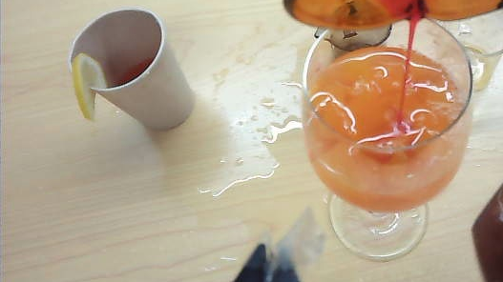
> How much more must the gripper move forward for its fingers to be level with the cup at (148, 87)?
A: 22.0 centimeters B: 12.3 centimeters C: 6.9 centimeters
A
> Where does the lemon slice at (87, 70) sit, left or right, with respect to the gripper?
A: right B: left
B
> What's the forward offset of the lemon slice at (87, 70) from the fingertips along the tool axis?
A: 20.7 centimeters B: 12.0 centimeters C: 4.0 centimeters D: 7.0 centimeters
A
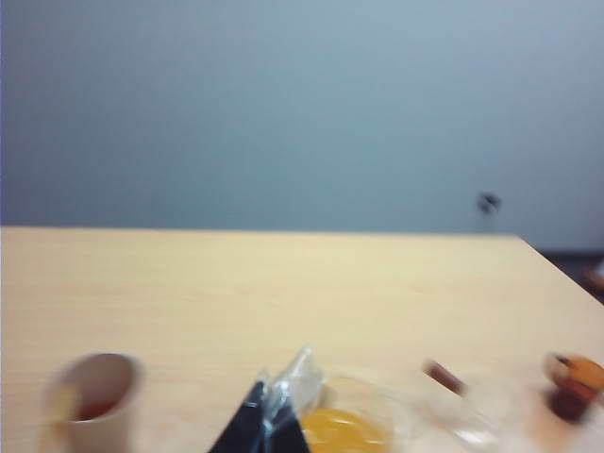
> How much more must the gripper move forward for its fingers to be level with the cup at (104, 379)?
A: 21.9 centimeters B: 12.3 centimeters C: 39.0 centimeters
A
> Where does the cup at (104, 379) sit, left or right, with respect to the gripper?
A: right B: left
B
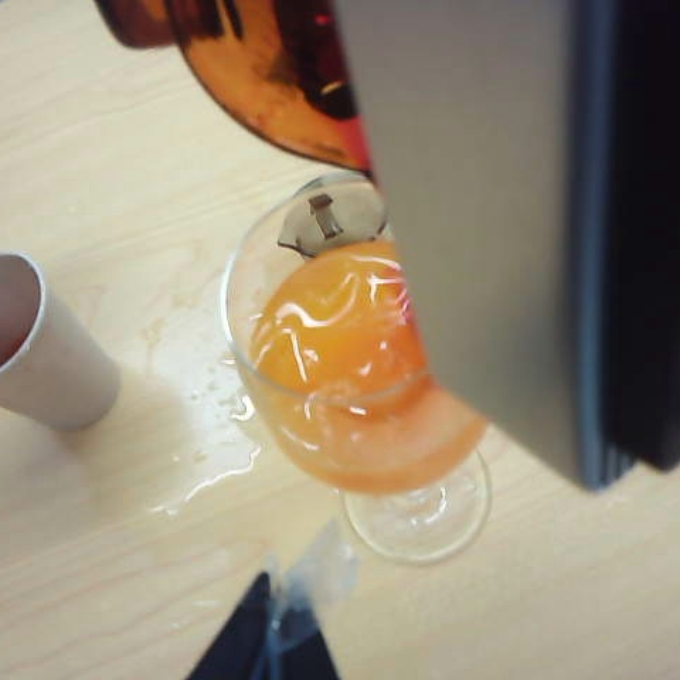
> How much more must the gripper move forward for its fingers to be level with the cup at (36, 361)?
A: 20.4 centimeters B: 6.5 centimeters C: 3.7 centimeters D: 11.5 centimeters
A
> Where does the cup at (36, 361) sit, left or right, with respect to the gripper?
A: right B: left
B
